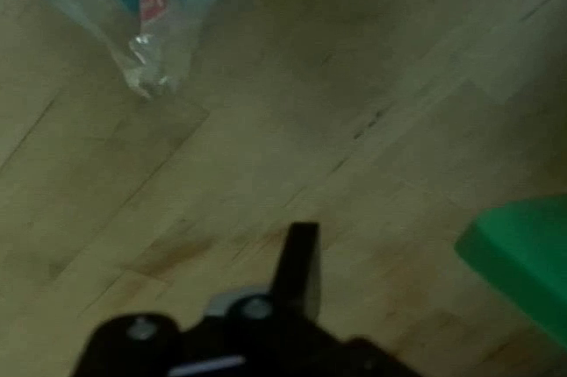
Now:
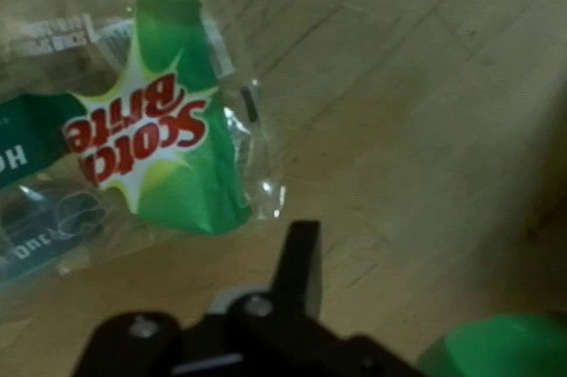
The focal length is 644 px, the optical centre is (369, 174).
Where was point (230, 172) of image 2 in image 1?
out of view
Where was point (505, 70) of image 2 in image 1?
out of view
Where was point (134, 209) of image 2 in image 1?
out of view
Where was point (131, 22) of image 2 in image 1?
out of view
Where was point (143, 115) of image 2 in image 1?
out of view
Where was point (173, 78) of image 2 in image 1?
out of view
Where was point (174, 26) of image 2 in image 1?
out of view
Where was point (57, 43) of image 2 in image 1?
out of view
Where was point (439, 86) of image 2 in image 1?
out of view
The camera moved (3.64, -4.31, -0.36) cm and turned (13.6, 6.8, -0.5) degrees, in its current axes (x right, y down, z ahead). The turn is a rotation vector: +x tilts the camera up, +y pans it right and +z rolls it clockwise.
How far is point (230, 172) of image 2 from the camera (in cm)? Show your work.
In image 1: out of view, so can't triangulate
Depth by eye ≈ 18.8 cm
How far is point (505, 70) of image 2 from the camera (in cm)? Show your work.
In image 1: out of view, so can't triangulate
Depth by eye ≈ 22.4 cm
